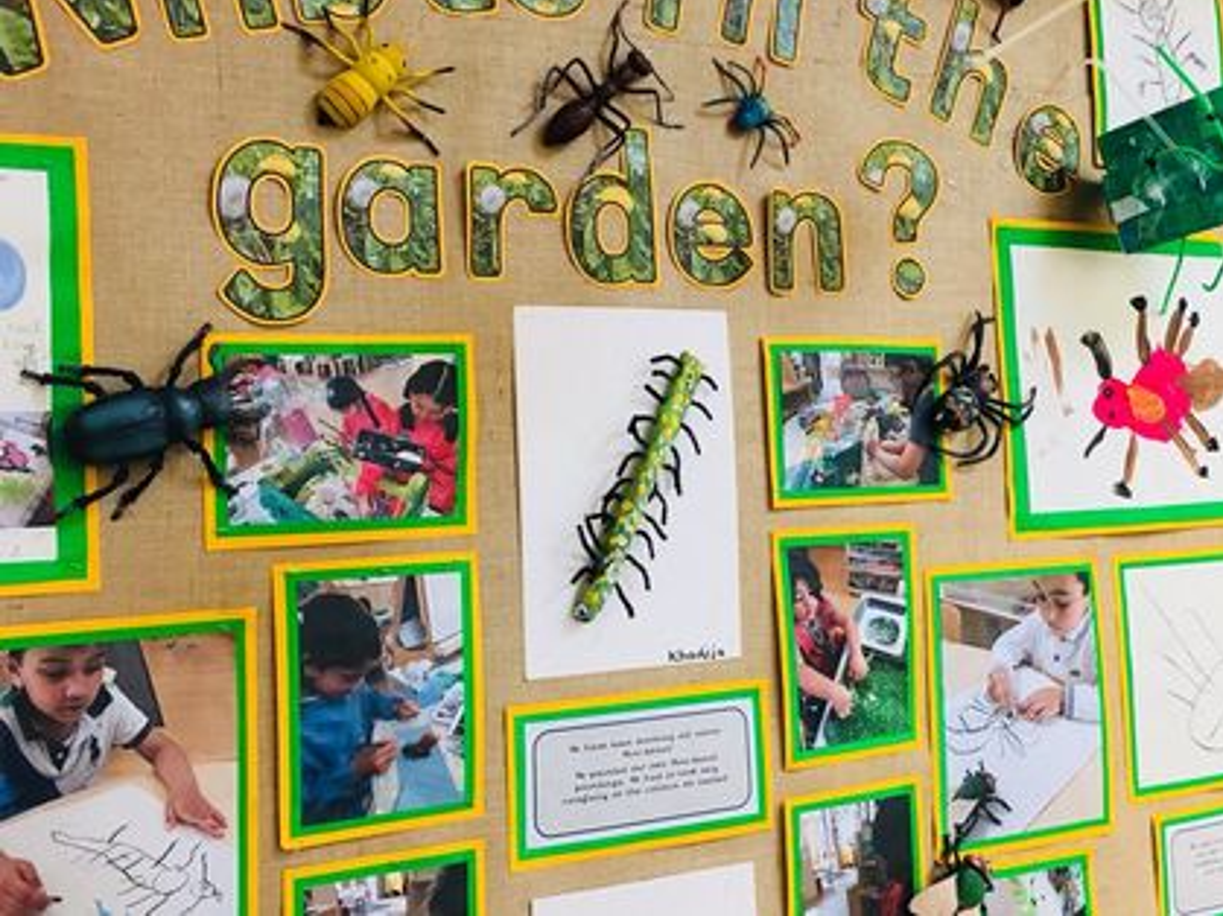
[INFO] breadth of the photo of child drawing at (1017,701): 0.14 m
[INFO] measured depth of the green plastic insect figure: 1.49 m
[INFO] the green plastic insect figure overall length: 0.22 m
